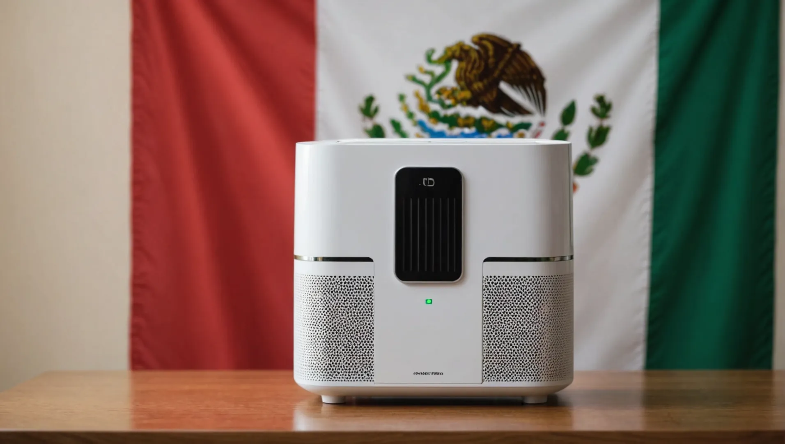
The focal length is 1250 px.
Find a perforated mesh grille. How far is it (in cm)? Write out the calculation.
Position in the image: (526, 328)
Endpoints: (524, 381), (530, 276)
Apparent span = √((530 - 524)² + (381 - 276)²) = 105 px
Actual span ≈ 10.7 cm
Distance from the camera = focal length · actual span / apparent span = 1250 · 10.7 / 105 = 127.4 cm
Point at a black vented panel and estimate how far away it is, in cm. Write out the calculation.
Position in the image: (428, 224)
Endpoints: (428, 167), (428, 280)
Apparent span = 280 - 167 = 113 px
Actual span ≈ 11.5 cm
Distance from the camera = focal length · actual span / apparent span = 1250 · 11.5 / 113 = 127.2 cm
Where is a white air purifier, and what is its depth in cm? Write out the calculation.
Position in the image: (433, 268)
Endpoints: (294, 273), (570, 263)
Apparent span = √((570 - 294)² + (273 - 263)²) = 276 px
Actual span ≈ 28.0 cm
Distance from the camera = focal length · actual span / apparent span = 1250 · 28.0 / 276 = 126.8 cm
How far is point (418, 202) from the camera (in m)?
1.27
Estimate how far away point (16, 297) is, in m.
1.81
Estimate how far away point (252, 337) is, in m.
1.79
